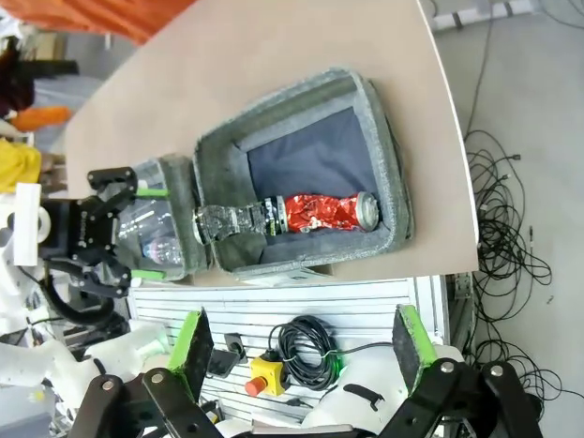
What's farther from the viewpoint: the spot at [501, 403] or the spot at [489, 133]?
The spot at [489, 133]

Is the distance from the camera to the spot at [264, 130] smaller than the distance from the camera to the spot at [57, 337]?
Yes

What's the distance to the spot at [444, 175] from the camera position? A rough figure will do.
15 inches

How far back from the lens is the spot at [49, 118]? A rough figure will do.
88 inches

For this image, determine the depth of the spot at [465, 402]. A rough figure will do.
3 inches

How far off is the spot at [49, 118] from the spot at [57, 337]? A rough figure will do.
68 inches

